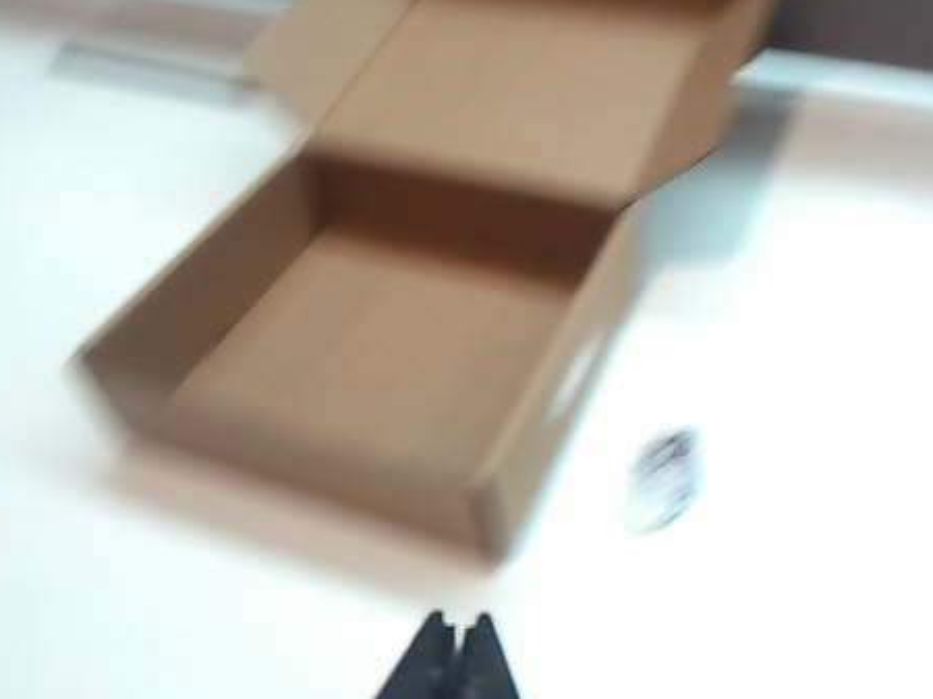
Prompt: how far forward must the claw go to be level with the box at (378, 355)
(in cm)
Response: Approximately 33.3cm.

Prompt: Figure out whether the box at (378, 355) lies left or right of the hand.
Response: Left.

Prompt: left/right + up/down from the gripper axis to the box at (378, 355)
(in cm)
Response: Left 8.8cm, down 20.3cm.

